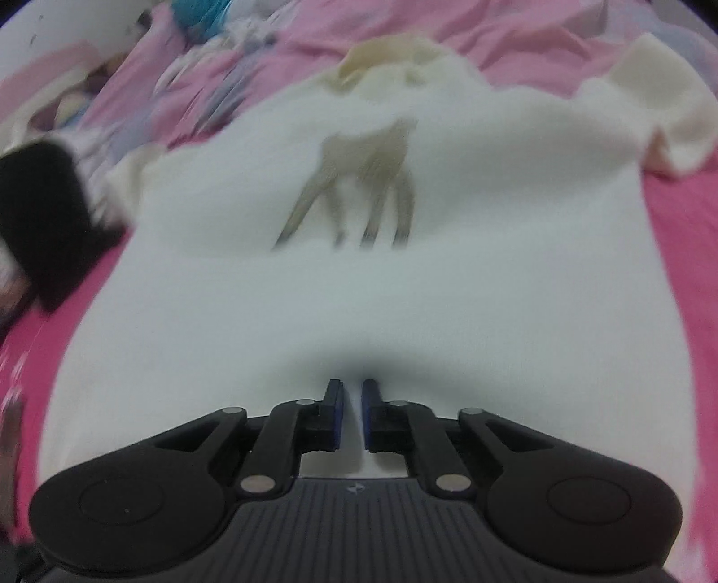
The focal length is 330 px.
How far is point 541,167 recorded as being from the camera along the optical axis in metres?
0.165

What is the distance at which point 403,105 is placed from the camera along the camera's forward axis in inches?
10.65

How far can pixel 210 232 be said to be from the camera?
0.239 m

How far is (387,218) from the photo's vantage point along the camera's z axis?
20.0 cm

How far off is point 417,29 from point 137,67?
2.359 ft

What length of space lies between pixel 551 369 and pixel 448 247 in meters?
0.087

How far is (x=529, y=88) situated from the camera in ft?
0.516

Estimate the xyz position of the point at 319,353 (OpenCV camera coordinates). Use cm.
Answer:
(-1.8, 2.3, 16.5)

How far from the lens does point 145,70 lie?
559mm

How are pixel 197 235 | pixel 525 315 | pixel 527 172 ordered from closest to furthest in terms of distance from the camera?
pixel 525 315, pixel 527 172, pixel 197 235

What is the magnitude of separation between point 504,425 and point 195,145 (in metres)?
0.429

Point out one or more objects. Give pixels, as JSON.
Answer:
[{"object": "black garment", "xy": [41, 224]}]

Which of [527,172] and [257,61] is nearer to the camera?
[527,172]

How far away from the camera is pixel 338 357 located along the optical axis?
0.161 metres

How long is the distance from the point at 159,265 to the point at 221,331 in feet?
0.369

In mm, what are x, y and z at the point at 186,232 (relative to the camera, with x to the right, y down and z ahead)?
(-142, -63, 251)

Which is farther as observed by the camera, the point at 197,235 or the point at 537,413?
the point at 197,235

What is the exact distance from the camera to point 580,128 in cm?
14.9
